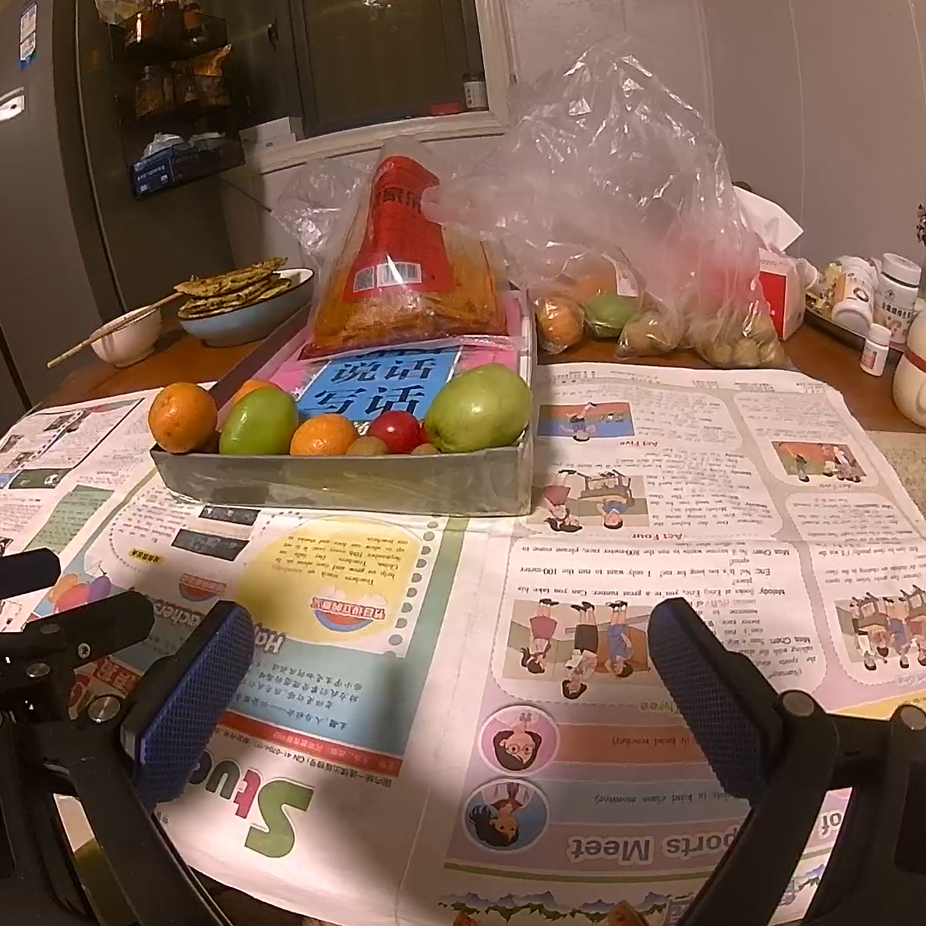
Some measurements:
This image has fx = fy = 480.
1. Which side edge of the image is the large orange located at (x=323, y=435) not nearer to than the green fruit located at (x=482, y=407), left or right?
Right.
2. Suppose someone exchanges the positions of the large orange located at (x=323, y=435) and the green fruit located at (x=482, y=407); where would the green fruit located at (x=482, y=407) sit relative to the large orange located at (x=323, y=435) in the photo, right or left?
Left.
